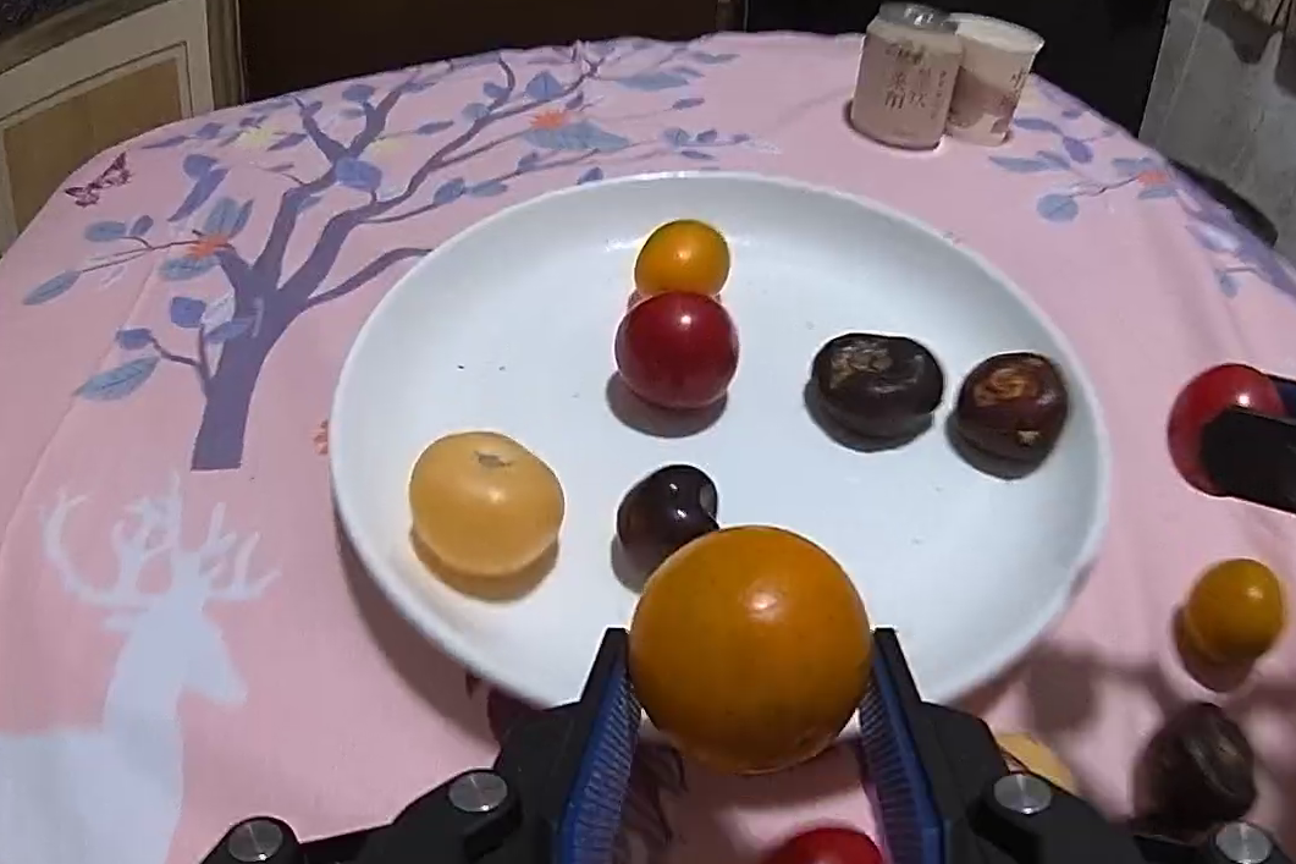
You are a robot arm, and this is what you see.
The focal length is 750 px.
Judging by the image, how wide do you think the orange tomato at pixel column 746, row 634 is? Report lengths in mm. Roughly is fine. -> 35 millimetres.
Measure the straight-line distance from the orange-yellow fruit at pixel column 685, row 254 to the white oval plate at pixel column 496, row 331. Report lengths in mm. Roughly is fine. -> 78 millimetres.
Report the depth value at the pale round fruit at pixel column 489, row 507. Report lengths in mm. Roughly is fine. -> 185 millimetres.
